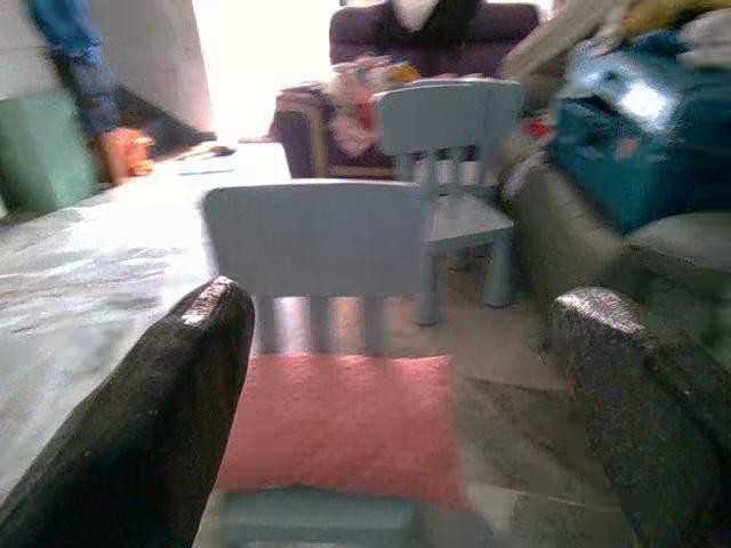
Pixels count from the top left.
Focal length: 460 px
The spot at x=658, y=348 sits 7.1 cm from the camera.
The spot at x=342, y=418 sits 67.0 cm from the camera.
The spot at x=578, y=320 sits 9.2 cm from the camera.
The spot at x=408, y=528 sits 62.3 cm from the camera.
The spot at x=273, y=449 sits 64.7 cm from the camera.
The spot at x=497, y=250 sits 141.7 cm from the camera.
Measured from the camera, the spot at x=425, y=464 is 63.5 cm away.
